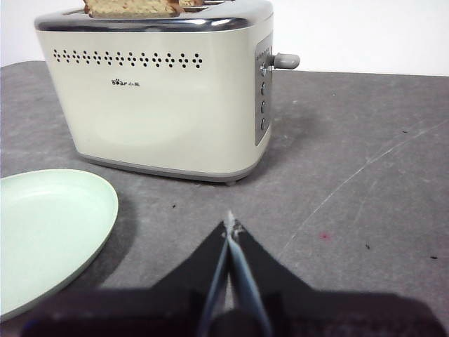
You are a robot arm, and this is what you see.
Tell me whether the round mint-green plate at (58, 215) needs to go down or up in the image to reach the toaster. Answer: up
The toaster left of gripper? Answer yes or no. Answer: Yes.
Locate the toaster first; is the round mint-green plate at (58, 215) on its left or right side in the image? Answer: left
